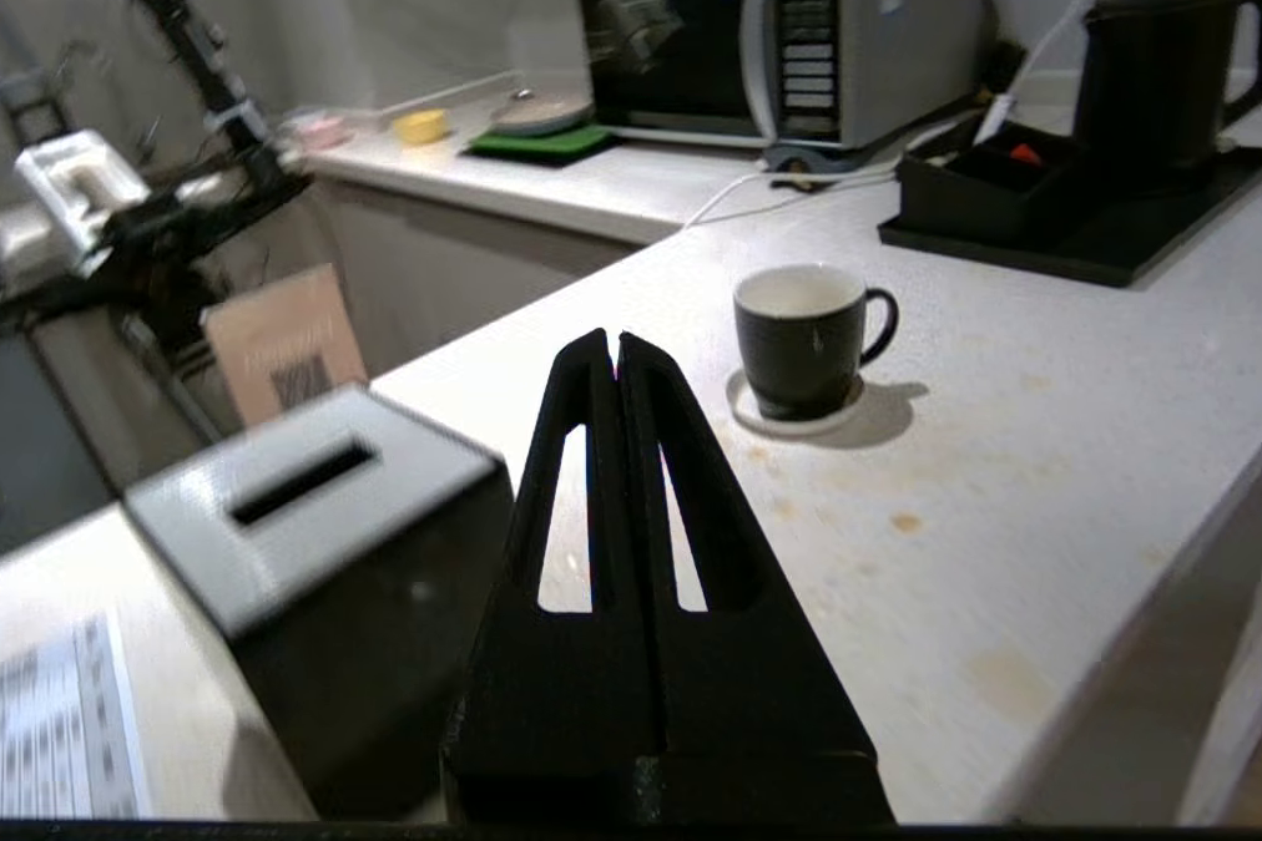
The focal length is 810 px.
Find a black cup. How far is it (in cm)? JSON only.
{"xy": [806, 335], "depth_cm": 54.4}
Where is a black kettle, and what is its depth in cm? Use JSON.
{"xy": [1155, 64], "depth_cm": 76.5}
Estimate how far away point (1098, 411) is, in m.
0.548
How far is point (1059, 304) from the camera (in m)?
0.677
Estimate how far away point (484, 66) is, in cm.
198.6
